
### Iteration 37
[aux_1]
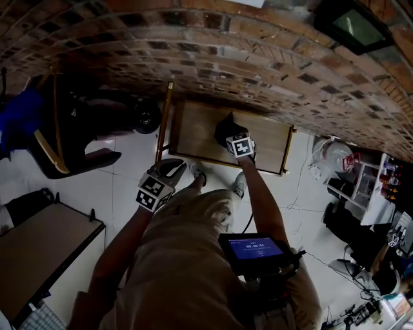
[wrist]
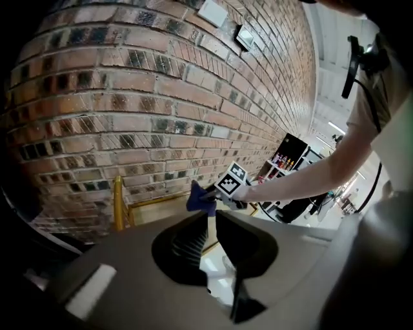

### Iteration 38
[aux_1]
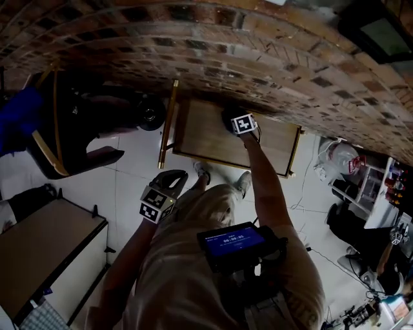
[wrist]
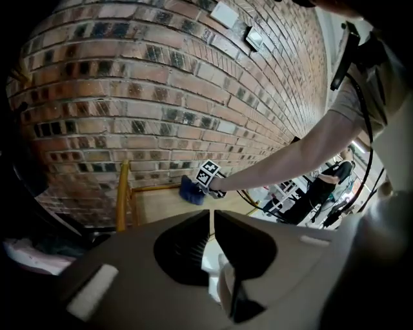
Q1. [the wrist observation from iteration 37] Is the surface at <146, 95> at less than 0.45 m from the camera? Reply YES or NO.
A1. YES.

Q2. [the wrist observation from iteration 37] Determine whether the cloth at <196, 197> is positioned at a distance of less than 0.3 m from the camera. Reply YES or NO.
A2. NO.

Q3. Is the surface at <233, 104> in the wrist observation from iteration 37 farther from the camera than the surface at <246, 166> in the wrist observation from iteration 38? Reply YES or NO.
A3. NO.

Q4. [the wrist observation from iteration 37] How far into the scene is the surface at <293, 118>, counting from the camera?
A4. 0.997 m.

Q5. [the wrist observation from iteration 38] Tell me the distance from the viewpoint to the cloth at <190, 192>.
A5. 0.450 m.

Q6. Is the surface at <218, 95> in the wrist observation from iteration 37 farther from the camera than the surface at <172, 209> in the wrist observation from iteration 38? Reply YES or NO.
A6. NO.

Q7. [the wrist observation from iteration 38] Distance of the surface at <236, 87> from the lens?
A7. 0.345 m.

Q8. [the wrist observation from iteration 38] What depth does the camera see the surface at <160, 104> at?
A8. 0.273 m.

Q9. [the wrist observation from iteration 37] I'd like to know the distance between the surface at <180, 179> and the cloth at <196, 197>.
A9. 0.195 m.

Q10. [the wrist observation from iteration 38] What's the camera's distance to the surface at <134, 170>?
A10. 0.382 m.

